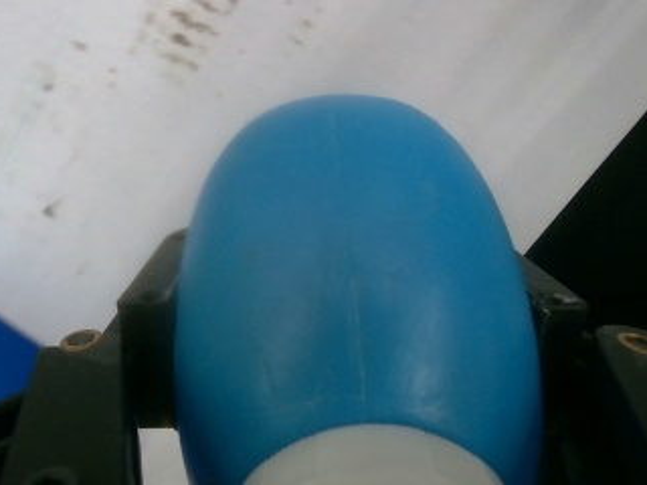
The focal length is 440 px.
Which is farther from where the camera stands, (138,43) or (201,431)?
(138,43)

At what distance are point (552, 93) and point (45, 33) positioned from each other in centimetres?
29.5

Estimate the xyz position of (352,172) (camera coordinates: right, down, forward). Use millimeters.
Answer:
(5, -12, 79)

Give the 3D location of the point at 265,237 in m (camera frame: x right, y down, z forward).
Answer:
(-0.010, -0.001, 0.074)

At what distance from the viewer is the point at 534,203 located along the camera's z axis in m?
0.270

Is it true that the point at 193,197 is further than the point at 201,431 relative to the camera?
Yes

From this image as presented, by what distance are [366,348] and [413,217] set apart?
0.024 metres

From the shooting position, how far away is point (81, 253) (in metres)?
0.271

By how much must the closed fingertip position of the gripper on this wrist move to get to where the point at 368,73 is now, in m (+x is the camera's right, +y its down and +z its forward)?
(0.025, -0.098, 0.140)

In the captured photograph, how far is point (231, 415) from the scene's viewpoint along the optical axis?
0.064 metres

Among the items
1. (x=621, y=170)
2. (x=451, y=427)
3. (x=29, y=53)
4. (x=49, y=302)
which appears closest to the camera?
(x=451, y=427)

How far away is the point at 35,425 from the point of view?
0.054m

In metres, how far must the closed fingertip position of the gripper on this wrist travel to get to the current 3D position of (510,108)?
0.197

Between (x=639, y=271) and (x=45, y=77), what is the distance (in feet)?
1.538

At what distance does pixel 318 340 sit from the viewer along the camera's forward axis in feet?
0.216

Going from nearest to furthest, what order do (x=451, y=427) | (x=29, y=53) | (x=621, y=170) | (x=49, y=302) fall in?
(x=451, y=427) < (x=29, y=53) < (x=49, y=302) < (x=621, y=170)

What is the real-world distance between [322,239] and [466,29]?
8.88 inches

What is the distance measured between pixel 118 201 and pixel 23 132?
71 mm

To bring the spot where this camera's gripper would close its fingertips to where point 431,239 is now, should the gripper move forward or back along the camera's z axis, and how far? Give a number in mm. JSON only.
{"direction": "back", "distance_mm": 38}

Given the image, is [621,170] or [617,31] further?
[621,170]

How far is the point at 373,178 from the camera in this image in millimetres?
79

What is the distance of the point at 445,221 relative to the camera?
0.252 ft

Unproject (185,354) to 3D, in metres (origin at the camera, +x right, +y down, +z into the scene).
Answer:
(-0.023, 0.019, 0.071)

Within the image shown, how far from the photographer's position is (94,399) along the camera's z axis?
0.058m

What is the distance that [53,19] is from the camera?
241 millimetres

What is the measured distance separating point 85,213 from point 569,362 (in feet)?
0.888

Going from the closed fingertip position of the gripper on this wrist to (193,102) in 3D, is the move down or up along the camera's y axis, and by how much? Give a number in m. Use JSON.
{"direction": "up", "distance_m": 0.085}
